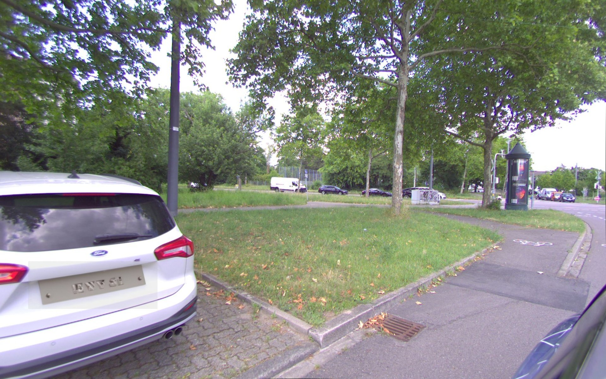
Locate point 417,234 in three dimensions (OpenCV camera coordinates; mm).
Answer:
(3133, 1241, 8260)

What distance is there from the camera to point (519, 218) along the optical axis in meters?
14.1

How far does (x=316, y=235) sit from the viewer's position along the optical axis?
7.64 metres

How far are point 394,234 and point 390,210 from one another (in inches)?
168

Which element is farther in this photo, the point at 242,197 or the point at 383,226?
the point at 242,197

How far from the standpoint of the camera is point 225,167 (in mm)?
25052

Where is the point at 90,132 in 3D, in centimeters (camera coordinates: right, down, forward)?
(-1050, -258, 1578)

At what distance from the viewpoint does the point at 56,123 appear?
41.1 ft

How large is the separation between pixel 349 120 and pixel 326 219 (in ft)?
27.0

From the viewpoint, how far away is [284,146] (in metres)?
40.3

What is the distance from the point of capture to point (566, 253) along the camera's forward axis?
712 cm

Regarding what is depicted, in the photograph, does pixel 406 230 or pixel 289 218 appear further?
pixel 289 218

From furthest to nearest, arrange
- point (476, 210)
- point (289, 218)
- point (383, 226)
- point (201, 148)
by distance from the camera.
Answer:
point (201, 148) > point (476, 210) > point (289, 218) > point (383, 226)

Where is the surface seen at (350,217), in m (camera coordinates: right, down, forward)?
(1.94, 1.15, 11.80)

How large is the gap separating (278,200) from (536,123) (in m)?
18.7

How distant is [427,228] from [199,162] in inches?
842

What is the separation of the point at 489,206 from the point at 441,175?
1942 inches

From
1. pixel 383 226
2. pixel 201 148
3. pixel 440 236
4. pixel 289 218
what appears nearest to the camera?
pixel 440 236

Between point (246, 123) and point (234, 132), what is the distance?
1.37m

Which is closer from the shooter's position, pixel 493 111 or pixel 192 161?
pixel 493 111

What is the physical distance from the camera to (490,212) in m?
17.4

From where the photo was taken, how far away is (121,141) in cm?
2131

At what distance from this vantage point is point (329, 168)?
2499 inches
